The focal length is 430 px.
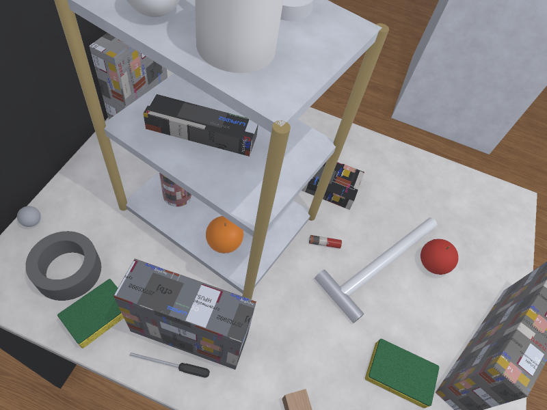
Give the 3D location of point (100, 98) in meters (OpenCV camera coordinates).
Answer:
(-0.385, -0.237, 0.965)

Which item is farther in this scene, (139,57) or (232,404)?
(139,57)

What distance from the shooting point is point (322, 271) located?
2.739 ft

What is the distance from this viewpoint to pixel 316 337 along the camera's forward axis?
2.590 ft

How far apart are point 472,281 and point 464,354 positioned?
0.574 ft

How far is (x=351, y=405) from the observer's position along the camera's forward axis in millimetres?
733

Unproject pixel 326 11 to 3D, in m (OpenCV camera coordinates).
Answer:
(0.068, -0.249, 0.556)

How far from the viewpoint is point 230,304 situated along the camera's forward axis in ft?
2.069

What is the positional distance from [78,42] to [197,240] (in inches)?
16.43

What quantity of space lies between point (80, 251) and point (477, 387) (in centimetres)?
71.5

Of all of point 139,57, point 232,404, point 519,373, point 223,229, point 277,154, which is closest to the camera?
point 277,154

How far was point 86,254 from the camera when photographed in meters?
0.771

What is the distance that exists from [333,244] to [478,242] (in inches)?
13.21

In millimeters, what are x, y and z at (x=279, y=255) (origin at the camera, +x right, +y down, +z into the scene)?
(12, 100, 860)

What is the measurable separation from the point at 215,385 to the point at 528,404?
1.339 metres

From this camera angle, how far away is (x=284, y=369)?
75.2cm

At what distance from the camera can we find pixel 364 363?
774 mm

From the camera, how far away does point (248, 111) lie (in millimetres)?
449

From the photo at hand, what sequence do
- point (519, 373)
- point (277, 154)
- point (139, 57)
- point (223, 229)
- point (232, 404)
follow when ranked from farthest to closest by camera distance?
point (139, 57)
point (223, 229)
point (232, 404)
point (519, 373)
point (277, 154)

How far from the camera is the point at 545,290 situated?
686mm

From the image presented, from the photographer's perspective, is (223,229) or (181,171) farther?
(223,229)

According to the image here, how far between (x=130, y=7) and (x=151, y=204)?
445 mm

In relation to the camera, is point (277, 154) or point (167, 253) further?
point (167, 253)
